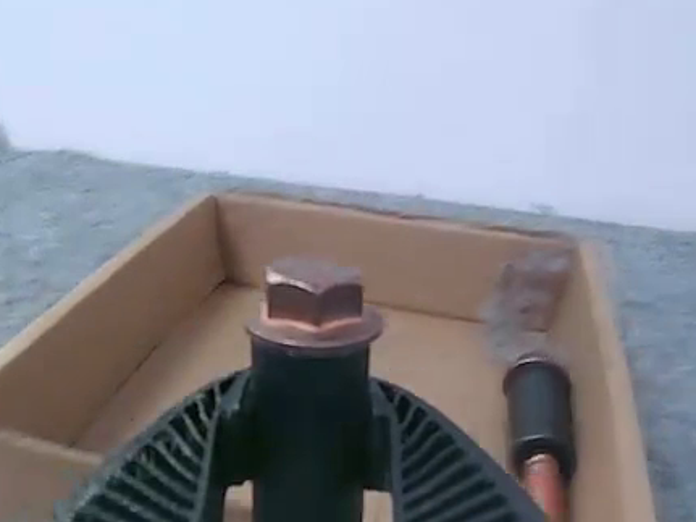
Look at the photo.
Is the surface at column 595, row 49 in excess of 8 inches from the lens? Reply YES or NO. YES.
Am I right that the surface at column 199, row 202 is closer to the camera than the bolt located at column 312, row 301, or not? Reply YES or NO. NO.
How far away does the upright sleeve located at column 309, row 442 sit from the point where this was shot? About 4.4 inches.
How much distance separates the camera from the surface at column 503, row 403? About 10.8 inches.
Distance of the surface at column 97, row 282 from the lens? About 9.3 inches.
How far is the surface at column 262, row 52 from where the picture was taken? About 16.1 inches.
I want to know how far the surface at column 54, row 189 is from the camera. About 16.4 inches.
